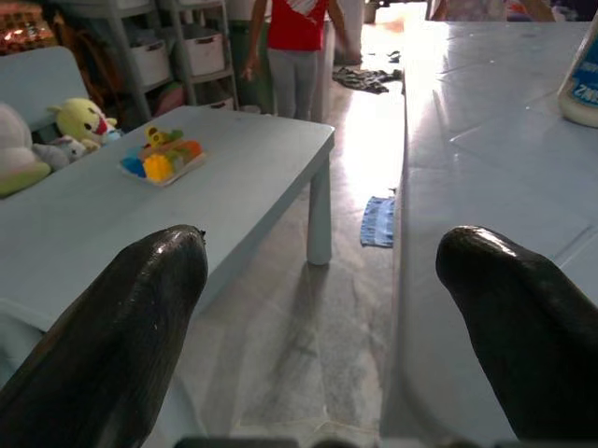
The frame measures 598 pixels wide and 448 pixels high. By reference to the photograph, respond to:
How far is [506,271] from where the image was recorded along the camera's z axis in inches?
3.00

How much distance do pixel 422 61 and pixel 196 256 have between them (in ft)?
1.52

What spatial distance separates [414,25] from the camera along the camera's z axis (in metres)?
0.67

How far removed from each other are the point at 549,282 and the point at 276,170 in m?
0.74

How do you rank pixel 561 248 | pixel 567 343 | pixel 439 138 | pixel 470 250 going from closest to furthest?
pixel 567 343 < pixel 470 250 < pixel 561 248 < pixel 439 138

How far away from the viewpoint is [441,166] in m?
0.24

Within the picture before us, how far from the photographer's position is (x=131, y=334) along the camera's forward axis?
0.06m

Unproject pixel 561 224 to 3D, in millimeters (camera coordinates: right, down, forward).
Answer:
(129, 0, 188)

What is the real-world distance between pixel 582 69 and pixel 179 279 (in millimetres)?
326

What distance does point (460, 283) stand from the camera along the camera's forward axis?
0.305 ft

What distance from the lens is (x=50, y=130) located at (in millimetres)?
1031

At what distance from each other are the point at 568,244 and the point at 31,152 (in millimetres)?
989

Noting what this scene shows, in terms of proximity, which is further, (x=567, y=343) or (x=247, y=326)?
(x=247, y=326)

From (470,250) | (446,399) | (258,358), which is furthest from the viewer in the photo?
(258,358)

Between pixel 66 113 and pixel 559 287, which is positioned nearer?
pixel 559 287

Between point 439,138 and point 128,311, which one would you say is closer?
point 128,311

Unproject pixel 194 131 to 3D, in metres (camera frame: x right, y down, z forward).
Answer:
(-0.265, -0.233, 0.942)

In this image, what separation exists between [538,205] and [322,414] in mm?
768

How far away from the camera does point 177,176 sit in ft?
2.50

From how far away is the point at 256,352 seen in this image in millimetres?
944

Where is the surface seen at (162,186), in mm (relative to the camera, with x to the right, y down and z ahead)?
(-272, -76, 741)

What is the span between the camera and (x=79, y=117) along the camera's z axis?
103.2 centimetres

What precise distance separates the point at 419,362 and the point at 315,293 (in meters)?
0.98
